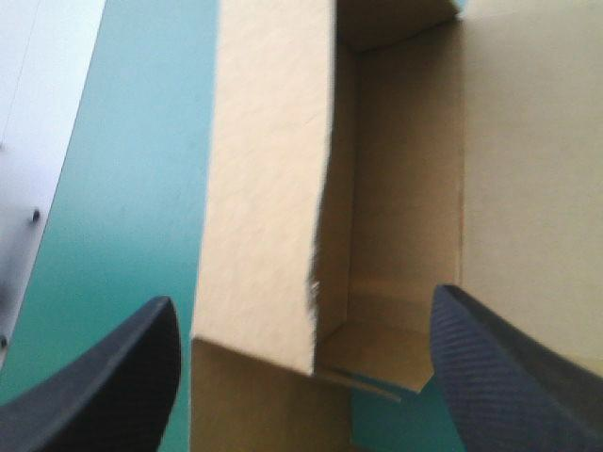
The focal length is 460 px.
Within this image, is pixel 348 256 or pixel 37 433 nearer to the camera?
pixel 37 433

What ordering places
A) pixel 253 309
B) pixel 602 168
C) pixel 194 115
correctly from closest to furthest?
pixel 253 309
pixel 602 168
pixel 194 115

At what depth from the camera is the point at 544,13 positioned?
38.1 cm

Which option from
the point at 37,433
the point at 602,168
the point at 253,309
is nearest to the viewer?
the point at 37,433

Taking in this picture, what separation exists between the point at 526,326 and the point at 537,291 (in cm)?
2.8

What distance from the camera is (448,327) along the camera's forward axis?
106 millimetres

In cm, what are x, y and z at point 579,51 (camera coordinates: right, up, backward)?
(21.8, 11.7, -36.4)

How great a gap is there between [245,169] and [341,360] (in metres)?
0.17

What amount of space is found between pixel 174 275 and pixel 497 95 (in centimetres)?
36.9

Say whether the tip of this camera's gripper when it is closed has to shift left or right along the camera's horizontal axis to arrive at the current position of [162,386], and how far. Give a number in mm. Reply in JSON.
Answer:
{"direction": "left", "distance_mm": 32}

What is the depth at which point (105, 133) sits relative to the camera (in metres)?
0.60

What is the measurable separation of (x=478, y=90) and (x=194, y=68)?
323mm

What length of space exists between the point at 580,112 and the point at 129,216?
0.47m

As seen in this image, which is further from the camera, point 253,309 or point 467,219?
point 467,219

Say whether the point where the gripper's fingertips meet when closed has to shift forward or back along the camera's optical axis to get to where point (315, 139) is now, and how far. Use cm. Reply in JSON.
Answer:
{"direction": "forward", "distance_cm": 13.7}

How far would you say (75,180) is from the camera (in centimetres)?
61.4

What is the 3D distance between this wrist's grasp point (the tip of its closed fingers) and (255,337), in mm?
139

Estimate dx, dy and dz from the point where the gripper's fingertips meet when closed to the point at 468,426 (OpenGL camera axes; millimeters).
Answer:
(34, -16, 21)

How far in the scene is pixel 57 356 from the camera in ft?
1.88

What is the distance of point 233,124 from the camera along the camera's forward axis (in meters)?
0.29

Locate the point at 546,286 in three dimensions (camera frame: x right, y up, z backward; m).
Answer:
(0.190, -0.064, -0.359)

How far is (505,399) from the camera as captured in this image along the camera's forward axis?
0.268ft

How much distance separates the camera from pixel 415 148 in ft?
1.35

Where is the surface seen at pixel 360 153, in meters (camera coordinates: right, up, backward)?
(0.058, 0.047, -0.434)

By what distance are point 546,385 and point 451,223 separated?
0.33 m

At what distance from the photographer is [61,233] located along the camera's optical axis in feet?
2.00
